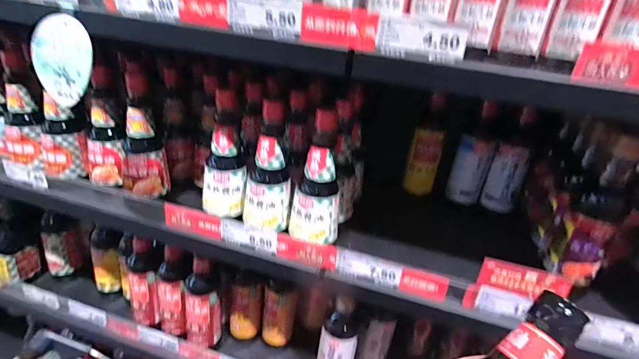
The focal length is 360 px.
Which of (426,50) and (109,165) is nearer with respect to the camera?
(426,50)

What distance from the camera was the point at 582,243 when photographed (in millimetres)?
468

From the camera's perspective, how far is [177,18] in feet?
1.420

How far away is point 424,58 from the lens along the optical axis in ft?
1.231

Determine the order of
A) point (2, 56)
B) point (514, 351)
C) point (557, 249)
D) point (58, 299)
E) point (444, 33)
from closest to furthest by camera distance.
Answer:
point (514, 351) → point (444, 33) → point (557, 249) → point (2, 56) → point (58, 299)

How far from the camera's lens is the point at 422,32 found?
36.6 centimetres

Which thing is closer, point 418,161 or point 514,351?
point 514,351

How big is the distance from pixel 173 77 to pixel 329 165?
1.113ft

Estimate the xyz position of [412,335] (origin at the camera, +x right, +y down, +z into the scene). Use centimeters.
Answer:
(17.7, 29.8, 68.7)

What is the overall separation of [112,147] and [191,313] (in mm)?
321

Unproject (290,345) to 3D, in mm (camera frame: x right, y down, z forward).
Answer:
(-60, 345, 748)

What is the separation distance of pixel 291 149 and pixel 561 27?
38.1 centimetres

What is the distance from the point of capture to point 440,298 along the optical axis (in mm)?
476

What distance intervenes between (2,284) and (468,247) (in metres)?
0.974

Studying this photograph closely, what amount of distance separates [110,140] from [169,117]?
10.2 centimetres

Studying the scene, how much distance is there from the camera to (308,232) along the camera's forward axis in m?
0.518

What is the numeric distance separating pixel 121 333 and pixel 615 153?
0.873m

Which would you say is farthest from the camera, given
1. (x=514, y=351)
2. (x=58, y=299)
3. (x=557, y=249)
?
(x=58, y=299)

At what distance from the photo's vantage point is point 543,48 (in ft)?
1.174

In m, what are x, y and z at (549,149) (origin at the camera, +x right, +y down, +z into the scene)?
(0.399, -0.053, 0.625)

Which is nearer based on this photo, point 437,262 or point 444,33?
point 444,33

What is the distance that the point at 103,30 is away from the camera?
15.89 inches

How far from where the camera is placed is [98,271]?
2.511ft
